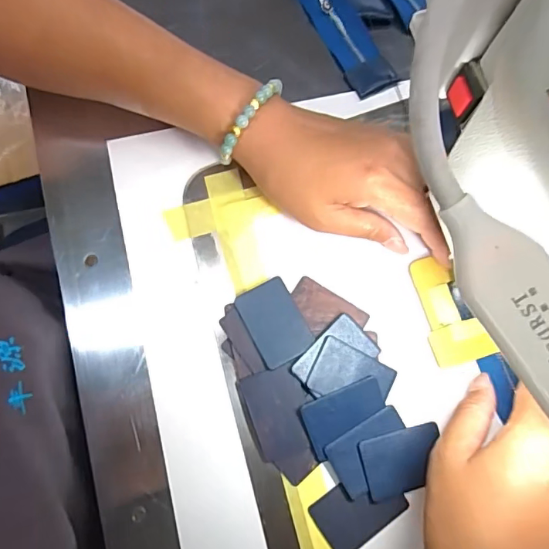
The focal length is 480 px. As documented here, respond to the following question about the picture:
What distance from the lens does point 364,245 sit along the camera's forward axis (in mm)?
326

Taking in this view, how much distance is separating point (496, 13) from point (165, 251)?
228 mm

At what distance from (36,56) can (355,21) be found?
0.229 metres

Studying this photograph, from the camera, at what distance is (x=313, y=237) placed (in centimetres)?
32.7

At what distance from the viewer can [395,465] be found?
0.291m

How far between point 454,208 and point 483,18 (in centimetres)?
8.0

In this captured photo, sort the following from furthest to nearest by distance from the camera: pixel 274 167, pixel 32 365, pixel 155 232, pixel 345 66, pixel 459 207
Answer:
pixel 345 66 > pixel 155 232 > pixel 274 167 > pixel 32 365 > pixel 459 207

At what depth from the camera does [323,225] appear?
0.989 feet

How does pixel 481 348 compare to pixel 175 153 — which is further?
pixel 175 153

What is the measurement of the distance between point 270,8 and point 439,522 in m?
0.366

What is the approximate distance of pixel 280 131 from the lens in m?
0.289

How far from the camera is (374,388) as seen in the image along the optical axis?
0.989ft

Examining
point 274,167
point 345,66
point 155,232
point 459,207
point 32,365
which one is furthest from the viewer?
point 345,66

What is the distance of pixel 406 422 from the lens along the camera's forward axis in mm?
298

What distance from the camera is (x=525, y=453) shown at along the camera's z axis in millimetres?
223

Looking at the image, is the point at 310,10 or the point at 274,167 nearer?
the point at 274,167

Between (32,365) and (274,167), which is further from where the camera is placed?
(274,167)

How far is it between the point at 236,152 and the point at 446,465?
0.686 ft

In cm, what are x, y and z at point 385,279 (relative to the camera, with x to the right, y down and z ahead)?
(7.5, 0.4, 32.3)

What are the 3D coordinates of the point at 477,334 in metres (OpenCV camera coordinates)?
(0.129, 0.038, 0.305)

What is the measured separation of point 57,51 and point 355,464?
12.12 inches

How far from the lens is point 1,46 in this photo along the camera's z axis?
0.295 meters

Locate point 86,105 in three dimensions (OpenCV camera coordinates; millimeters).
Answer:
(-132, -118, 333)
